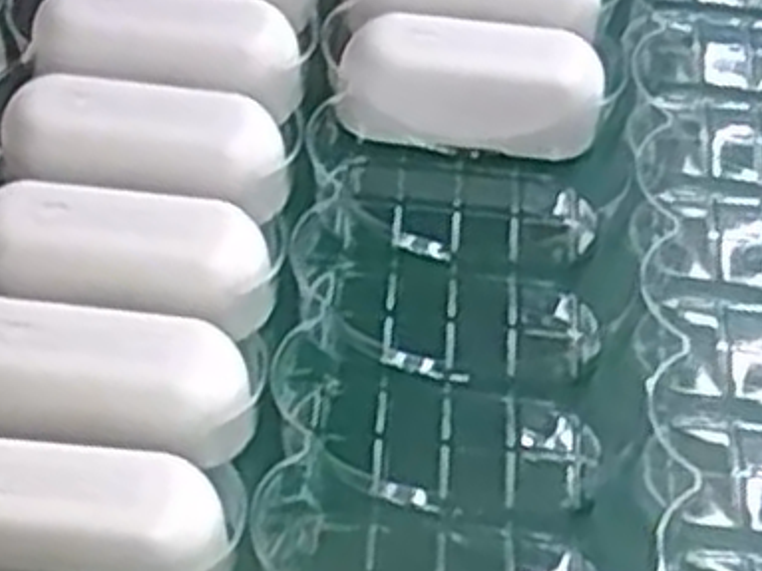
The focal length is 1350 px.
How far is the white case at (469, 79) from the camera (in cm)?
32.8
